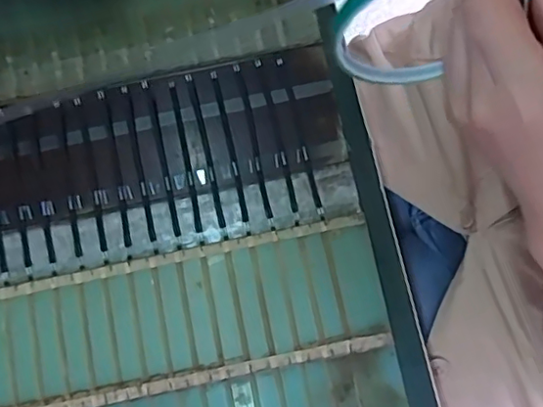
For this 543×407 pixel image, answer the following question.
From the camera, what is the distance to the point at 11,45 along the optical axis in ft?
1.00

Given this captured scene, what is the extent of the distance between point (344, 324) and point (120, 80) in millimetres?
170

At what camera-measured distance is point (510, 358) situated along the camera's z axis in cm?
39.4

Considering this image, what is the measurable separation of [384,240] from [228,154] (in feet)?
0.30

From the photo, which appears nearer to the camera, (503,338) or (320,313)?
(320,313)

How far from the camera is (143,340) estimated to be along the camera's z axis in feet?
0.88

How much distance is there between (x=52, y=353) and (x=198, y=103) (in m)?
0.14

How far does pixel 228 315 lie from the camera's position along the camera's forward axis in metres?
0.27

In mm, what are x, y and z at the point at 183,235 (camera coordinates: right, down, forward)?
(-43, 16, 280)

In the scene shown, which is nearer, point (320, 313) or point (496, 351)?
point (320, 313)

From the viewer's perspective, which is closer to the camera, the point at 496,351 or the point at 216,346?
the point at 216,346

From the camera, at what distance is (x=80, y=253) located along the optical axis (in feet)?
0.92

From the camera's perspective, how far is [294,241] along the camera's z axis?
273 millimetres

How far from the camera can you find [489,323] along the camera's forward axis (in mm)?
390

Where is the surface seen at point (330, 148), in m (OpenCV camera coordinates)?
(0.031, -0.028, 0.286)

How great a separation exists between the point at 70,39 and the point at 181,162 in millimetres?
91

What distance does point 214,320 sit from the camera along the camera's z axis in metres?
0.27

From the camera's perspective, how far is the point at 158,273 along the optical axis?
0.897ft

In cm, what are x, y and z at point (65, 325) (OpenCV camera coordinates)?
(-9.7, 5.8, 27.2)

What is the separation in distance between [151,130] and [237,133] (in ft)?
0.15

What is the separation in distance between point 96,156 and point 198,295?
0.09 metres
